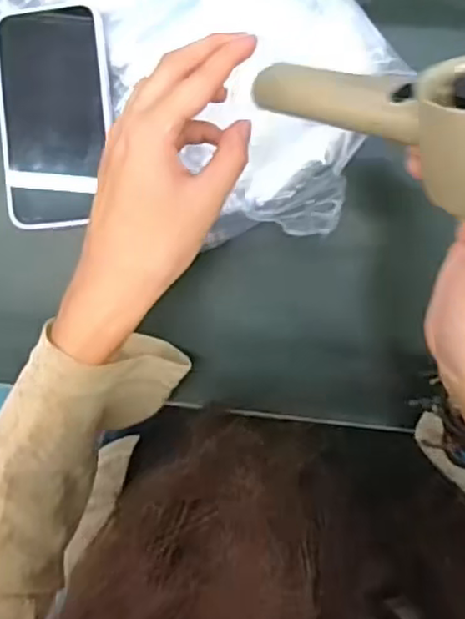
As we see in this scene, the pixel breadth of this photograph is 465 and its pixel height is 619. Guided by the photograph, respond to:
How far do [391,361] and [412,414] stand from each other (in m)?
0.03

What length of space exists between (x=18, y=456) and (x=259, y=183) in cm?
21.7

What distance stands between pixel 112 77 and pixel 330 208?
0.17 m

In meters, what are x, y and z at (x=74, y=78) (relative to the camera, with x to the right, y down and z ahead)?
(-0.114, -0.164, 0.451)

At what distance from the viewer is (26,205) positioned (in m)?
0.43

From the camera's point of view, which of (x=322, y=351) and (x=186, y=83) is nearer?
(x=186, y=83)

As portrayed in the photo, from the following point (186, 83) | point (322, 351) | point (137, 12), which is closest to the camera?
point (186, 83)

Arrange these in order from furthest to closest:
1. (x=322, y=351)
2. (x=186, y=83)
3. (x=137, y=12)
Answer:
1. (x=322, y=351)
2. (x=137, y=12)
3. (x=186, y=83)

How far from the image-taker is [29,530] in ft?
1.25

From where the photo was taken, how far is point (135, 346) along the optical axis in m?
0.43

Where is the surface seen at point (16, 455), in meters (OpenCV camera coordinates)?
(-0.108, 0.069, 0.353)

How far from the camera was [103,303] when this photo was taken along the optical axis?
32.2cm

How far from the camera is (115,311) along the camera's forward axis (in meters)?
0.32

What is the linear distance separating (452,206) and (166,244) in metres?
0.13

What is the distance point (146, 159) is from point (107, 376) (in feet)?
0.38

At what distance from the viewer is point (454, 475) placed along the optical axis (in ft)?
1.30

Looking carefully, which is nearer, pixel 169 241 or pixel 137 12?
pixel 169 241

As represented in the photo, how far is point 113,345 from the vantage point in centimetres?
32.8

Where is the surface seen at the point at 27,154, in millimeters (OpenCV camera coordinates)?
(-137, -103, 429)

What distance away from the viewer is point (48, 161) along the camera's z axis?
42.9cm

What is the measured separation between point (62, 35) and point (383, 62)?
0.775 feet

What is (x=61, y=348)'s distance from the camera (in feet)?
1.09
